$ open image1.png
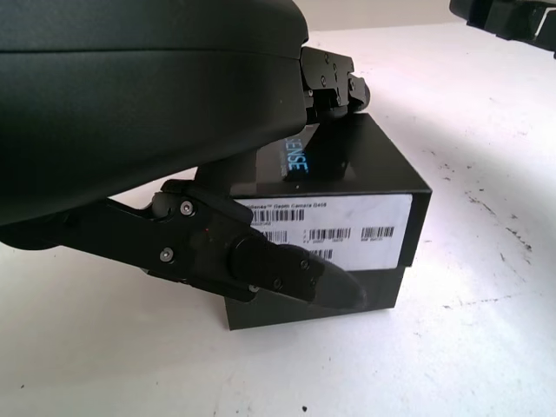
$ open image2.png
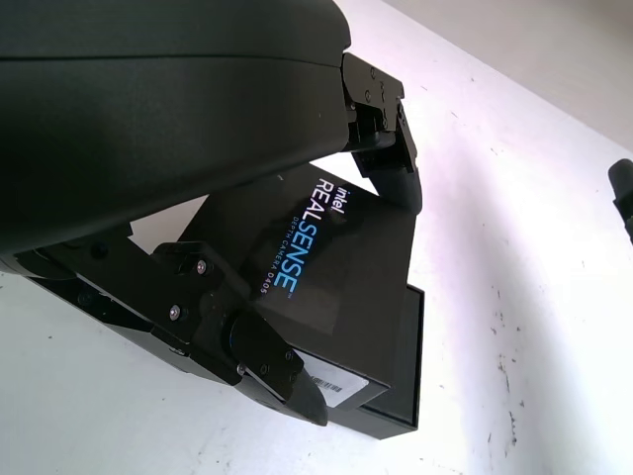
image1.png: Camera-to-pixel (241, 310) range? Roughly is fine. About 0.16m.
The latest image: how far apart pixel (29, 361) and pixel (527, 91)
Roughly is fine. About 0.60m.
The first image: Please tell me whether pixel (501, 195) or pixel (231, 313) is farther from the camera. Pixel (501, 195).
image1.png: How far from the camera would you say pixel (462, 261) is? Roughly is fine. About 0.21m.
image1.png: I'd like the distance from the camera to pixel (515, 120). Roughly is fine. About 0.33m.
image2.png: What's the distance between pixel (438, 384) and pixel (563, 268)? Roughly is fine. About 0.21m.
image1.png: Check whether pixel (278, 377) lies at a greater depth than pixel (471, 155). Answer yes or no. No.
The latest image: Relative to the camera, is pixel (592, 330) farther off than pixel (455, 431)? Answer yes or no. Yes.
